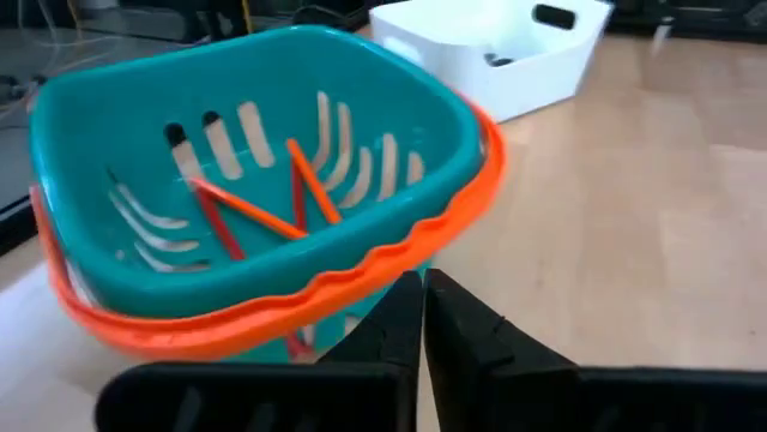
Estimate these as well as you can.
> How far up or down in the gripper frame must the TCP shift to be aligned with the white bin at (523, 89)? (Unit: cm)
up by 4.7 centimeters
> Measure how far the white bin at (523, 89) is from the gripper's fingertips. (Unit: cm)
29.1 centimeters
